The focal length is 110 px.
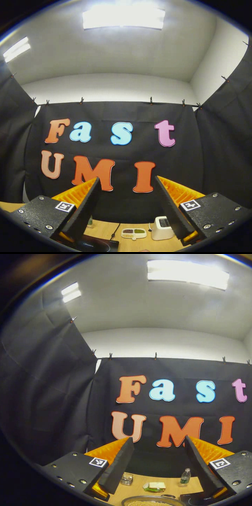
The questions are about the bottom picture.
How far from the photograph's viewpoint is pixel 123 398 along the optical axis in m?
0.835

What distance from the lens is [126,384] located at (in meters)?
0.867

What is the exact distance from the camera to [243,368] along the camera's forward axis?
1.888 feet

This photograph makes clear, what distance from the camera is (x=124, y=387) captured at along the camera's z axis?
0.862 meters

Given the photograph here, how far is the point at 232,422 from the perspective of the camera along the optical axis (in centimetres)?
44.2

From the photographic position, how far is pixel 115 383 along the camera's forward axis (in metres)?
0.904

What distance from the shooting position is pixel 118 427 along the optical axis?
2.455 feet

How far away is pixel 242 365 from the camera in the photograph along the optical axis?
1.947 feet
